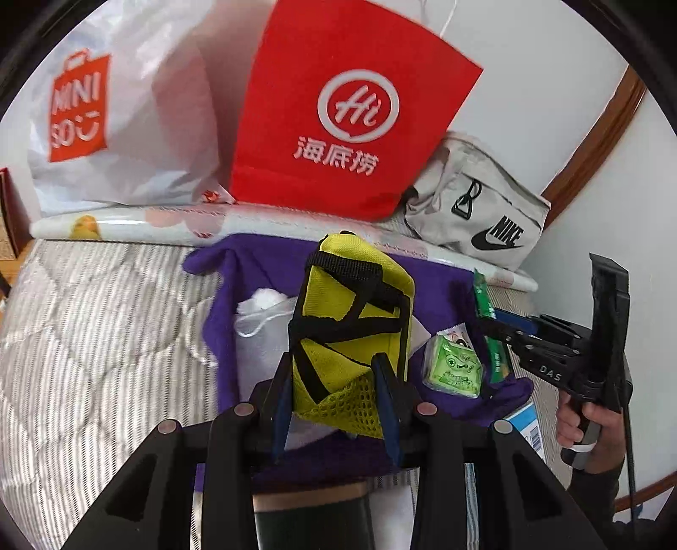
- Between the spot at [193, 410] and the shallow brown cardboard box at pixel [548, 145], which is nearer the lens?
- not in frame
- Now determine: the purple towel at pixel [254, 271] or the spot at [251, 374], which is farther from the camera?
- the purple towel at pixel [254, 271]
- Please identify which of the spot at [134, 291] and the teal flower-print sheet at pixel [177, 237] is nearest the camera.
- not found
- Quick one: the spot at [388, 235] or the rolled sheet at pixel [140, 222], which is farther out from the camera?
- the spot at [388, 235]
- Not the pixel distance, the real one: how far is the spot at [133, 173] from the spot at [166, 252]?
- 90 mm
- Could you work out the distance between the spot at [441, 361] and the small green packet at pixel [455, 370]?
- 19 mm
